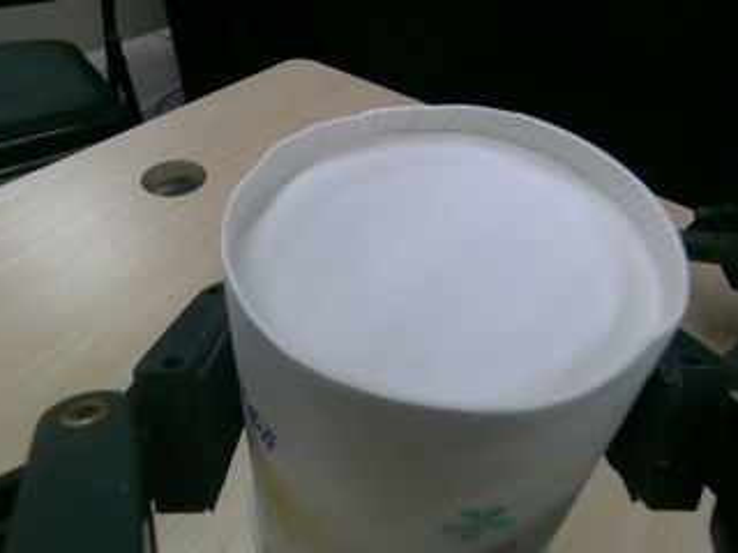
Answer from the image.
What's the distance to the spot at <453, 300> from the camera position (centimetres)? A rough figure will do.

It's about 6 centimetres away.

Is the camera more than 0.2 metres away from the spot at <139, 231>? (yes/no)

yes

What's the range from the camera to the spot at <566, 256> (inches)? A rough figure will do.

Close to 3 inches.

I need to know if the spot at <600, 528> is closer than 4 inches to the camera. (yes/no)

no

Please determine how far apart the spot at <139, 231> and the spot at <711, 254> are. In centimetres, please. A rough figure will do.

It comes to 37 centimetres.

